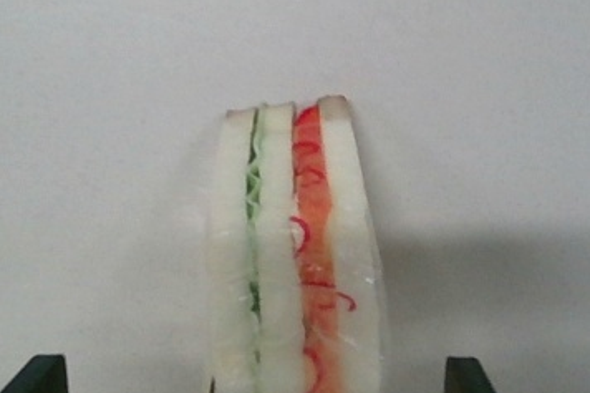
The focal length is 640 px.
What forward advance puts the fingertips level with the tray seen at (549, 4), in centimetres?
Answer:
Around 10.0 cm
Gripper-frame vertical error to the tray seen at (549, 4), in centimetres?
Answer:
Up by 9.8 cm
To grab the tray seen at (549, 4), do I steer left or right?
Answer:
Right
